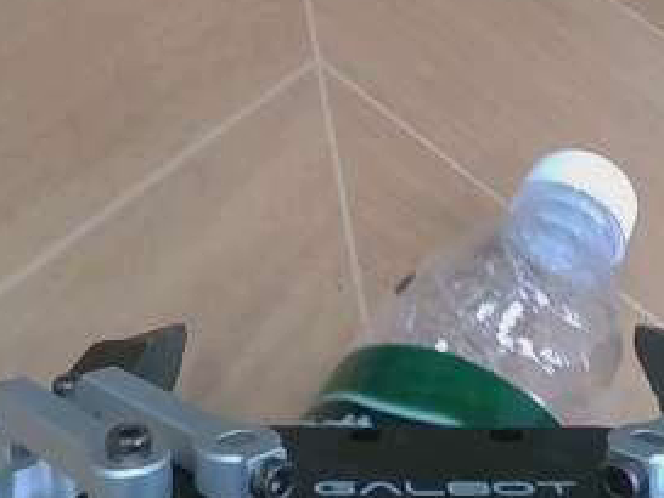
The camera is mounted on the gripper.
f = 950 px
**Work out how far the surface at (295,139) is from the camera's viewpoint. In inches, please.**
11.3 in

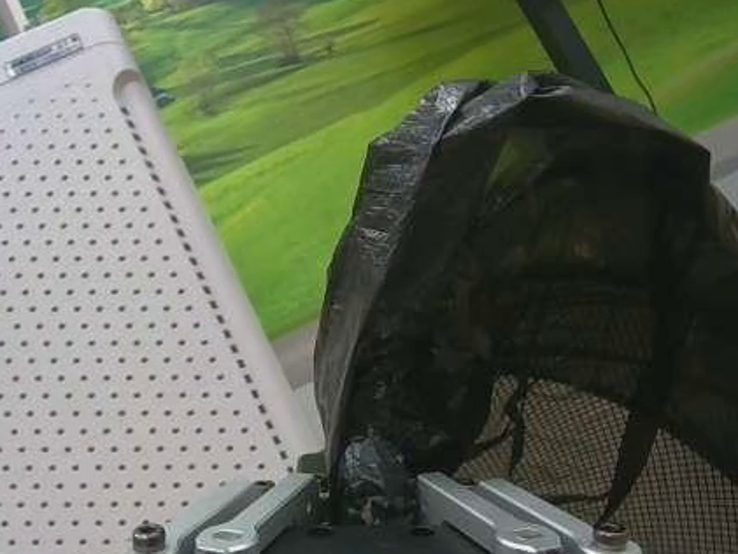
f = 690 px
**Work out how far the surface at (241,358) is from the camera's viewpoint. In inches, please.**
22.5 in

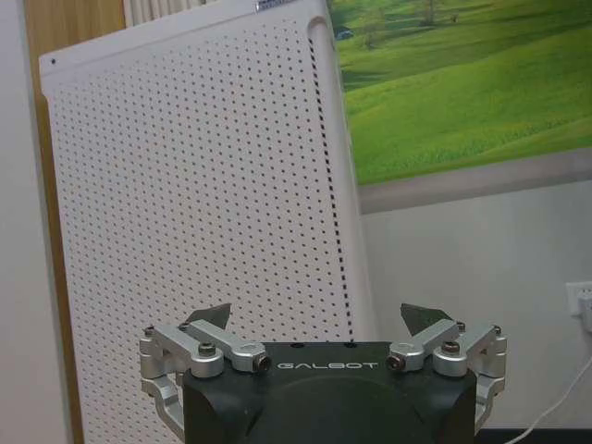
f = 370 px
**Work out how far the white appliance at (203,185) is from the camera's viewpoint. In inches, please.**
23.8 in

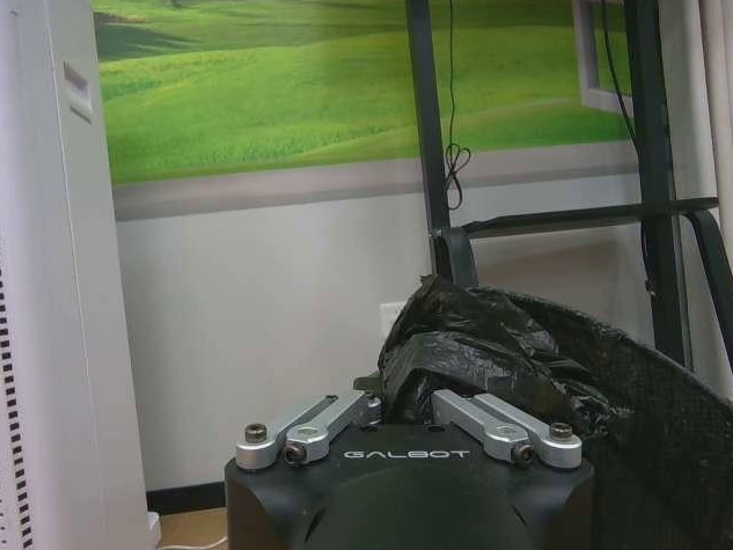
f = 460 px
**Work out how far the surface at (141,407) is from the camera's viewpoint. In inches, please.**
41.1 in

